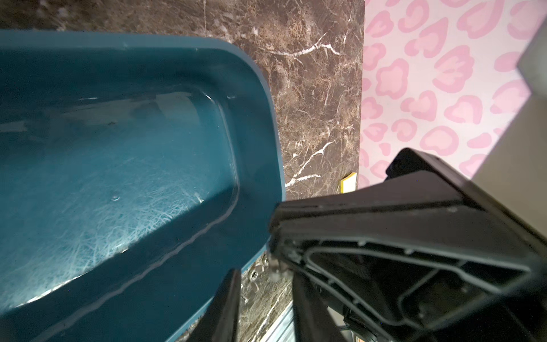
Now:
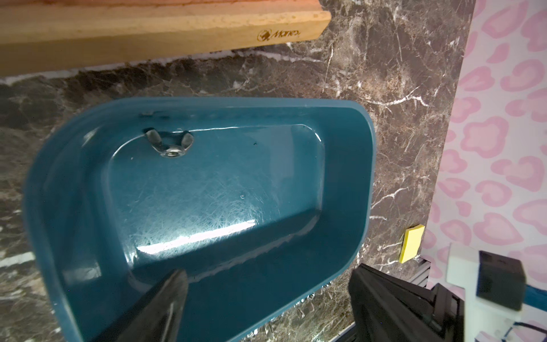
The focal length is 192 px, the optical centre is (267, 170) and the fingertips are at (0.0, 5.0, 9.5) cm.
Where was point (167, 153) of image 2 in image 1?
out of view
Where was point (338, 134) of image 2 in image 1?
[231, 92]
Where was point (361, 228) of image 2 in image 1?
[279, 190]
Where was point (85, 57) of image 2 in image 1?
out of view
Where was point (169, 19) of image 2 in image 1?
out of view
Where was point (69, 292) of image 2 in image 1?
out of view
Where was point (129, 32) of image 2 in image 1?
out of view
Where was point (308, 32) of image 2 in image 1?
out of view
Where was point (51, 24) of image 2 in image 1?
out of view
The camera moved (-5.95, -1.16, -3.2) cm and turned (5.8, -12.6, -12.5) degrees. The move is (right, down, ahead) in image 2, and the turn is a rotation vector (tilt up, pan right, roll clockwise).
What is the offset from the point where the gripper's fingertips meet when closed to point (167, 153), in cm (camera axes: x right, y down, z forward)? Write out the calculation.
Match in image 1: out of view, so can't triangulate
Estimated depth ~ 15.2 cm
Right of the camera = (x - centre x) * depth / focal length = (167 - 267) * 15.2 / 192 = -7.9 cm
Down from the camera = (y - centre y) * depth / focal length = (153 - 170) * 15.2 / 192 = -1.3 cm
Offset = (right, down, depth) - fingertips = (-7.9, -1.3, 15.2) - (0.0, 5.0, 9.5) = (-7.9, -6.3, 5.7) cm
Between the fingers? no
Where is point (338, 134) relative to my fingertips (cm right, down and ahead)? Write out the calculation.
Match in image 1: (231, 92)
Lens distortion: small
Corrected for the turn = (231, 92) rotated by (-5.8, 12.6, 12.5) degrees = (289, 113)
Parallax in x = 289 - 338 = -49 px
Pixels from centre = 289 - 267 = 22 px
Depth = (focal length * move right - pixels from centre * move ahead) / parallax = (192 * (-5.95) - 22 * (-3.2)) / (-49) = (-1142.4 - (-70.4)) / (-49) = -1072 / (-49) = 21.9 cm
Right of the camera ~ 8.1 cm
Down from the camera ~ -3.8 cm
Offset = (right, down, depth) - fingertips = (8.1, -3.8, 21.9) - (0.0, 5.0, 9.5) = (8.1, -8.8, 12.4) cm
Between the fingers? no
